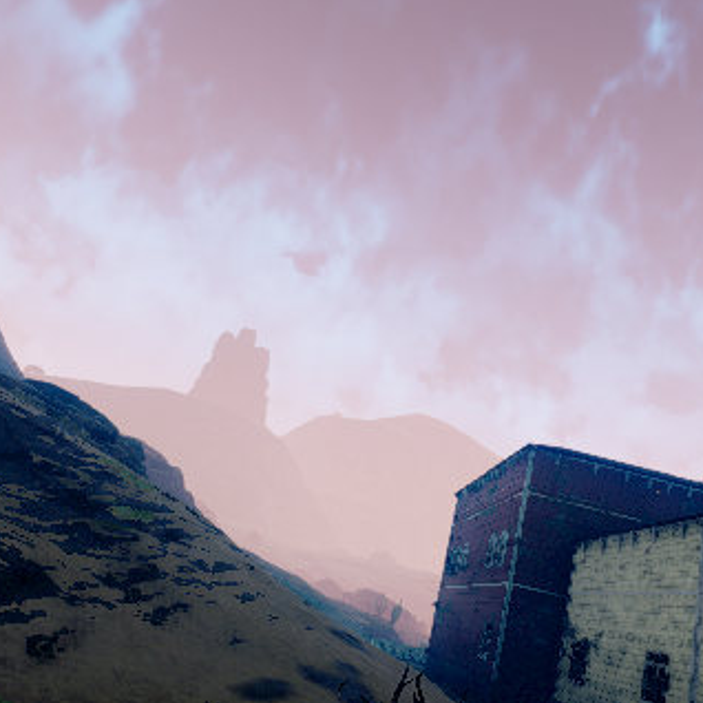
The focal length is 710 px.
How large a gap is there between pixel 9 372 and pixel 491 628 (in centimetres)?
5477

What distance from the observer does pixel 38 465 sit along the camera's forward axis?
65.8 feet

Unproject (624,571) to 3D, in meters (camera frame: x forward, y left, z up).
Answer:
(23.32, -9.42, -7.62)

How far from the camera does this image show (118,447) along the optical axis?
1354 inches

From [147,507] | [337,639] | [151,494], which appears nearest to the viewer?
[337,639]

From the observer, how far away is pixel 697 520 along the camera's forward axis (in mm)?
19433

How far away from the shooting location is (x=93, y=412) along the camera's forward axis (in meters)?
42.1

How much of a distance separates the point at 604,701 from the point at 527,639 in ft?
21.0

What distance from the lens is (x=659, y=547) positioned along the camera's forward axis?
21.3m

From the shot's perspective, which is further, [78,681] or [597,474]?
[597,474]

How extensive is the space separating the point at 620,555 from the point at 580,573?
365 centimetres

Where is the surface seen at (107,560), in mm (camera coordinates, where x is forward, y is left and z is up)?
(16897, 5695, -5011)

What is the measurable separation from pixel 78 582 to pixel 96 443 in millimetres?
17473

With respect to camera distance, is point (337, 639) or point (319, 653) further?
point (337, 639)

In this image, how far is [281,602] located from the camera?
61.3ft

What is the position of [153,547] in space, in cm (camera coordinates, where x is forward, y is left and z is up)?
(1849, 505, -516)

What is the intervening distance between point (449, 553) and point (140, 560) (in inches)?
1163

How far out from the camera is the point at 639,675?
20.4m

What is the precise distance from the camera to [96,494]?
2006cm

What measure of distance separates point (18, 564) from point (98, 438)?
19604 millimetres

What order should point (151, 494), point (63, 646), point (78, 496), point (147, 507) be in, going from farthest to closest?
1. point (151, 494)
2. point (147, 507)
3. point (78, 496)
4. point (63, 646)

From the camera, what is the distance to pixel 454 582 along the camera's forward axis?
40.4 meters

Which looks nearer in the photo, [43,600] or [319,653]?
[43,600]
